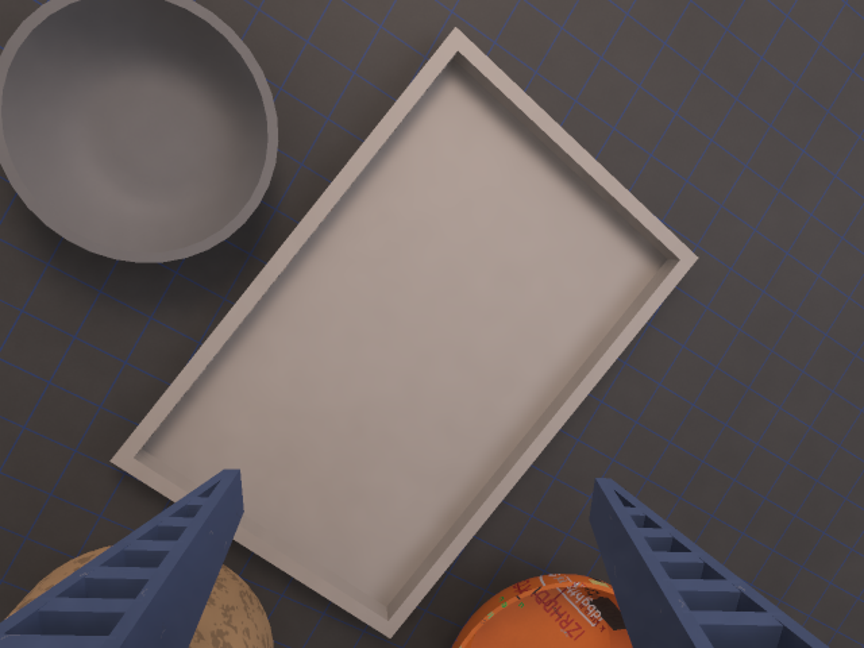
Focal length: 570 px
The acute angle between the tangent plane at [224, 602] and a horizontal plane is 90 degrees.
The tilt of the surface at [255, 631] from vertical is 1 degree.
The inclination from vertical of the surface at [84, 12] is 26 degrees.
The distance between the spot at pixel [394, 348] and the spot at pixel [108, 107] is 11.9 cm.
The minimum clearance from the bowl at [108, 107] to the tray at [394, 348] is 1.5 cm.
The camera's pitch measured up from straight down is 12 degrees.
